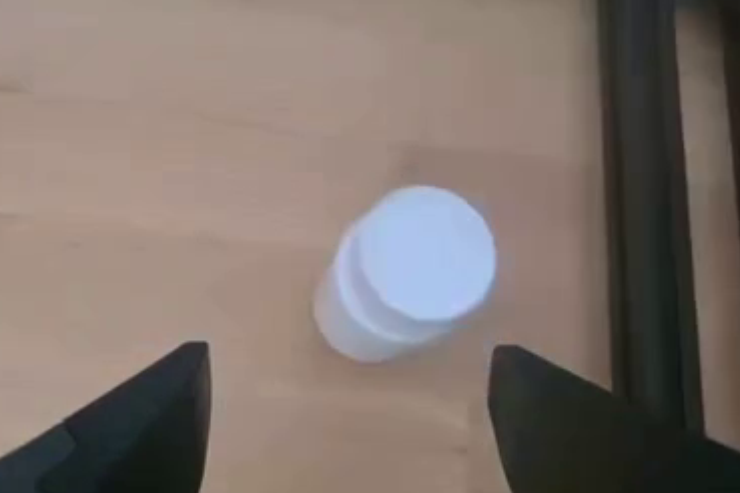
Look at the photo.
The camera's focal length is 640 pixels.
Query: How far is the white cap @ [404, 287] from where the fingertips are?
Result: 58 millimeters.
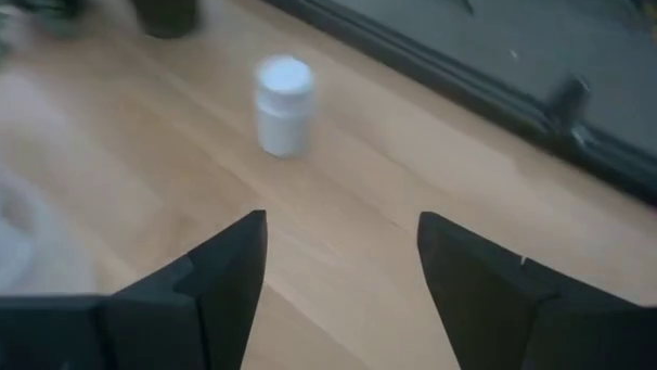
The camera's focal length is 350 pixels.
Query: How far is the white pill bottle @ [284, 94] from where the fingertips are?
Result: 146 millimeters.
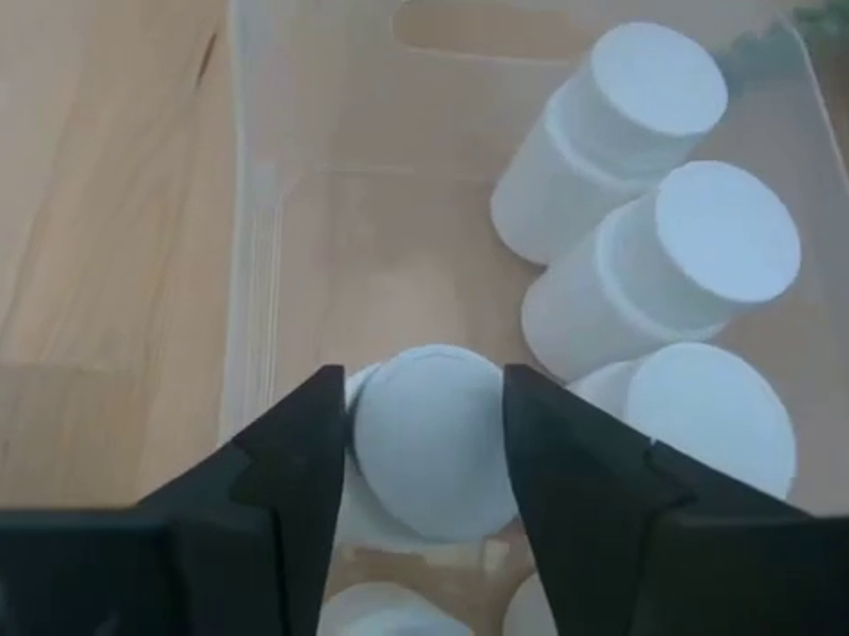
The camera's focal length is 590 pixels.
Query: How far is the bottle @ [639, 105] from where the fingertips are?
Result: 86 millimeters.
